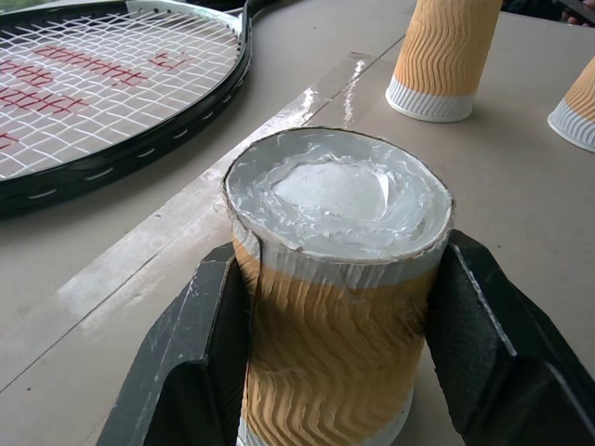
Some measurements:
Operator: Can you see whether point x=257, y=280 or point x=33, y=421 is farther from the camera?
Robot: point x=33, y=421
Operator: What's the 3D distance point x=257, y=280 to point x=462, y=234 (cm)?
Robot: 4.8
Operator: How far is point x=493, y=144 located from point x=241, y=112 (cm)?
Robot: 18.1
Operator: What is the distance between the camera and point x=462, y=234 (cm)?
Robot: 8.6
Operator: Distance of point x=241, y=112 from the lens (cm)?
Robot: 27.0
